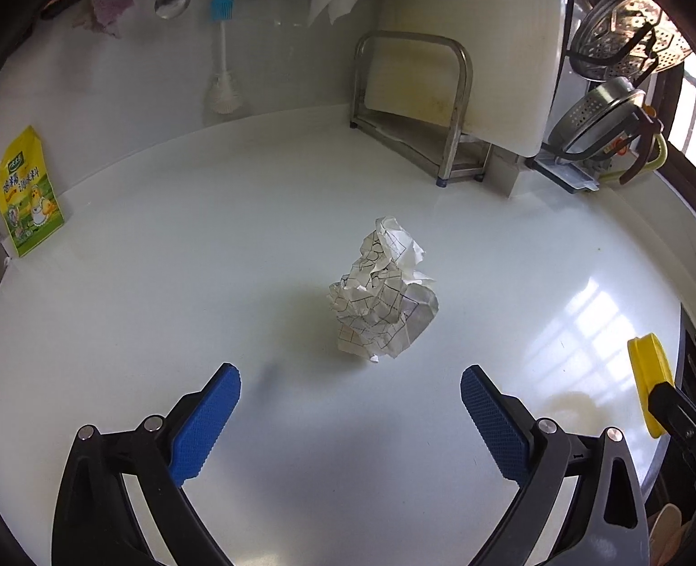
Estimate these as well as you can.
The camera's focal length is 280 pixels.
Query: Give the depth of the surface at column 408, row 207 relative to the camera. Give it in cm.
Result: 25.4
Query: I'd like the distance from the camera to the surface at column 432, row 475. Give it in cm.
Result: 11.0
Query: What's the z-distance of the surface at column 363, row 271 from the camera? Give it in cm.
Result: 13.9
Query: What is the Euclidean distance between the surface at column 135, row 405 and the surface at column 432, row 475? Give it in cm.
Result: 17.3
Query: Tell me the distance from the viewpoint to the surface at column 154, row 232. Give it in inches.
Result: 8.6
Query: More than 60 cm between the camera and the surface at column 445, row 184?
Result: No.
